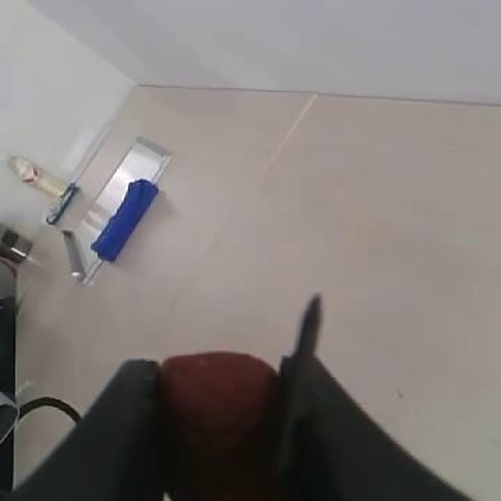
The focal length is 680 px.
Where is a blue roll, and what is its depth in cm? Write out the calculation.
Location: (142, 194)
Opposite edges: (100, 258), (148, 181)
Apparent span = sqrt((148 - 100)^2 + (258 - 181)^2) = 91 px
Physical span: about 16.3 cm
Depth = focal length * physical span / apparent span = 680 * 16.3 / 91 = 121.8 cm
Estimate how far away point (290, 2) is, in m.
0.644
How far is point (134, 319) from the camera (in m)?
0.970
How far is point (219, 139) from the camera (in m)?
1.109
